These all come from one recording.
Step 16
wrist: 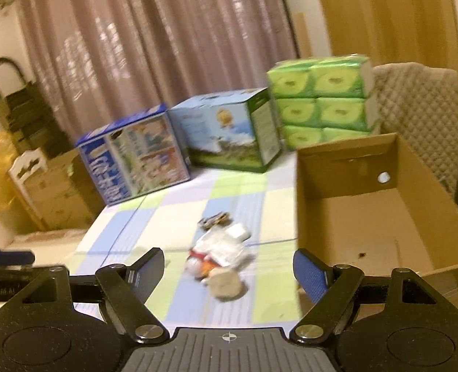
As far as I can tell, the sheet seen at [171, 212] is 68.1 cm from the camera.
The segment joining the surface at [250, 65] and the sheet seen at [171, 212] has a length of 112.9 cm.
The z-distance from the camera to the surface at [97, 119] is 177.3 cm.
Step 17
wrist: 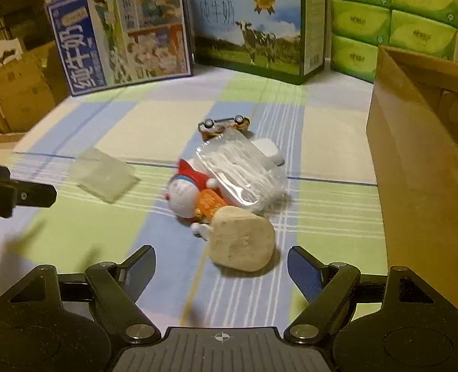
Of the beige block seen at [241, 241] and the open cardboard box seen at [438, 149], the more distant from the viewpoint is the beige block.
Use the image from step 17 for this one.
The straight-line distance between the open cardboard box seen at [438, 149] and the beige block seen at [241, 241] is 15.0 cm.
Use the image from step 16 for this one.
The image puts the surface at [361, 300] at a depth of 8.2 cm.
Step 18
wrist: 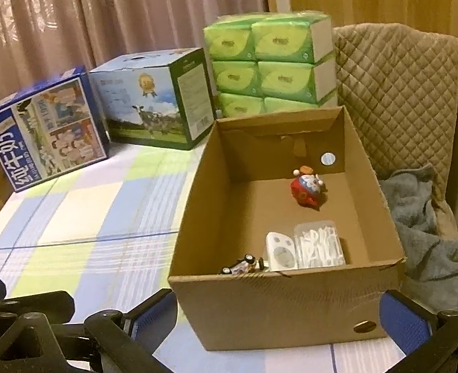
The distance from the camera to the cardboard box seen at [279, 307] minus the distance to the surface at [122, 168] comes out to -46.8 cm.
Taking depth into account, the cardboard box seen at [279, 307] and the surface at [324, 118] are 33.5 cm apart.
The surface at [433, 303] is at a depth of 62.7 cm.
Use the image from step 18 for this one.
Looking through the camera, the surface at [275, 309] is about 30.8 cm away.
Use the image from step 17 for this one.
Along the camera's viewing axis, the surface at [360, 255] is 21.9 cm out.
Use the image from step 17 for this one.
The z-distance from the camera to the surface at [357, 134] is 35.5 cm.
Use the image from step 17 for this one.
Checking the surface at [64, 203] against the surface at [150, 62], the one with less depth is the surface at [64, 203].
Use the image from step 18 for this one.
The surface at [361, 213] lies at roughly 45.8 cm from the camera.
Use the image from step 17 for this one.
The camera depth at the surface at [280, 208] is 26.8 cm.
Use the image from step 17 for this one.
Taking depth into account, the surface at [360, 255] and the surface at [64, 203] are 32.0 cm apart.
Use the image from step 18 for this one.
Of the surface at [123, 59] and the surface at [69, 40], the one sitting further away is the surface at [69, 40].
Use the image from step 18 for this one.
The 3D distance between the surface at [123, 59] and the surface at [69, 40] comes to 105.4 cm.
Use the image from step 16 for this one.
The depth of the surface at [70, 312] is 5.7 cm.
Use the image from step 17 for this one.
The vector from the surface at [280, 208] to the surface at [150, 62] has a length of 41.7 cm.
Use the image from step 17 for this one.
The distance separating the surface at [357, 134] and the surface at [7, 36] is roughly 186.5 cm.
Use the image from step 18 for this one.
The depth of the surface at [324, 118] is 53.4 cm.
